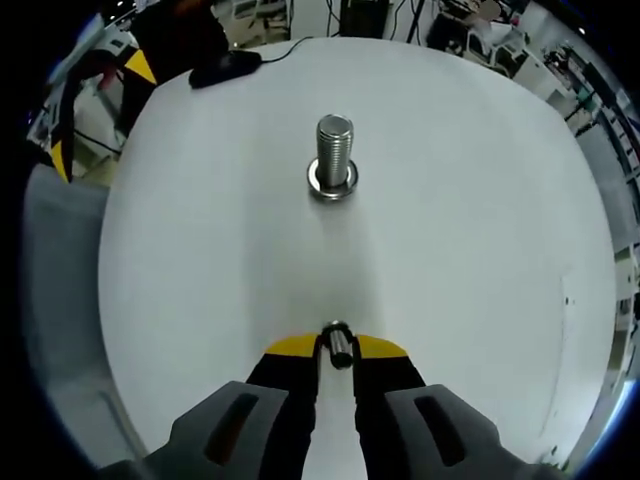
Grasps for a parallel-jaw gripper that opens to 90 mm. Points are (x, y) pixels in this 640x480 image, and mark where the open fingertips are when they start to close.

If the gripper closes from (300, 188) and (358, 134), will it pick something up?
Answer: Yes

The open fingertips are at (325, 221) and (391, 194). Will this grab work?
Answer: No

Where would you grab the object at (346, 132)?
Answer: [[299, 157], [366, 163]]

